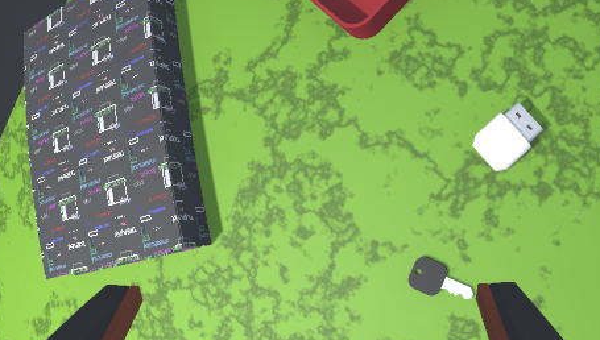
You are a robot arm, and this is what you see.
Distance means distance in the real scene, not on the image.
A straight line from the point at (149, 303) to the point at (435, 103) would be 10.5 in long.
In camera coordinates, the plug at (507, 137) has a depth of 11.1 in.
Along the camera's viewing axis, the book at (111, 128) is 14.7 in out.
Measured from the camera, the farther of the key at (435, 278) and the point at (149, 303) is the point at (149, 303).
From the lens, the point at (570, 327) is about 10.6 in away.
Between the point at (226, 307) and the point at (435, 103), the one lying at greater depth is the point at (226, 307).
